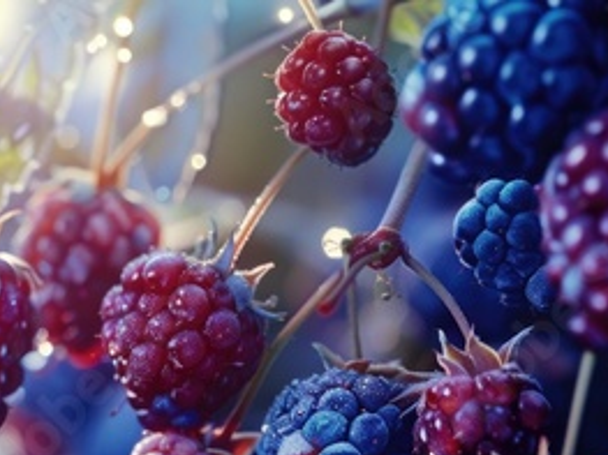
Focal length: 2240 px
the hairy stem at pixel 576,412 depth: 21.2 cm.
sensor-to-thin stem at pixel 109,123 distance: 30.7 cm.
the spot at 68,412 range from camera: 39.1 cm.
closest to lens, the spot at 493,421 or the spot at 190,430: The spot at 493,421.
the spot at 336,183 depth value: 35.0 cm.
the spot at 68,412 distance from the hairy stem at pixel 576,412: 18.7 cm.
